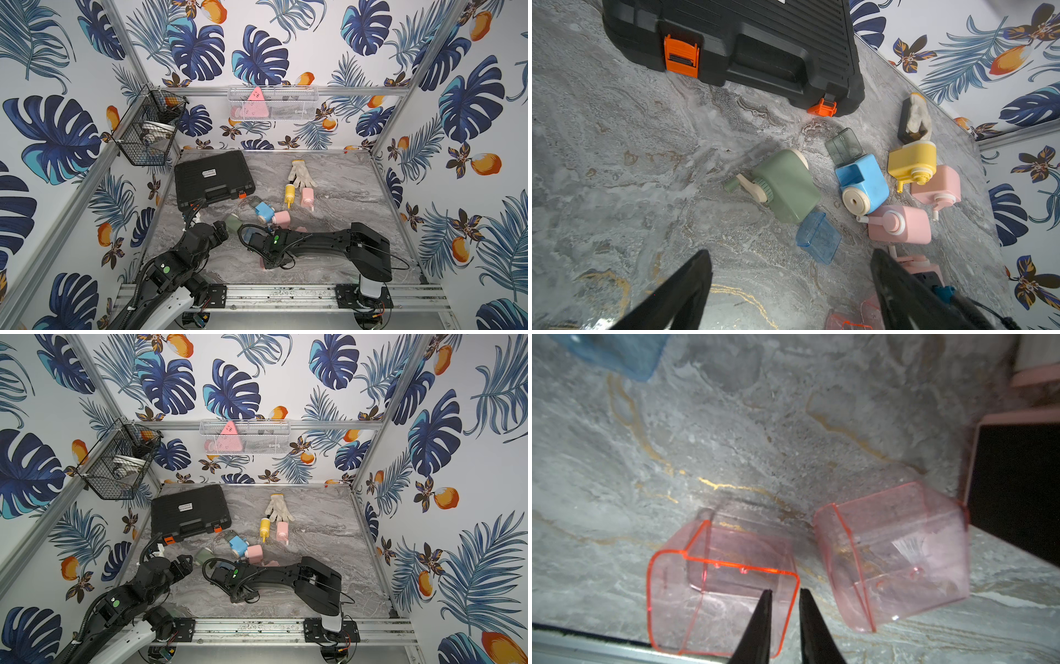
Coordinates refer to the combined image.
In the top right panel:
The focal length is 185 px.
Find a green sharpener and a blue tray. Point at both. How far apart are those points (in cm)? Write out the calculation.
Green sharpener: at (786, 185), depth ~ 23.0 cm
Blue tray: at (817, 237), depth ~ 26.0 cm
Offset in the image plane ~ 8.5 cm
Depth offset = 26.0 - 23.0 = 3.0 cm
Total distance = sqrt(offset in the image plane**2 + depth offset**2) = sqrt(8.5**2 + 3.0**2) = 9.0 cm
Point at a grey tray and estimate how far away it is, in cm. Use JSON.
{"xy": [843, 145], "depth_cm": 37.3}
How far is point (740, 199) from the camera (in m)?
0.25
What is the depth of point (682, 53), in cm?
21.8
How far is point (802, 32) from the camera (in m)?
0.29
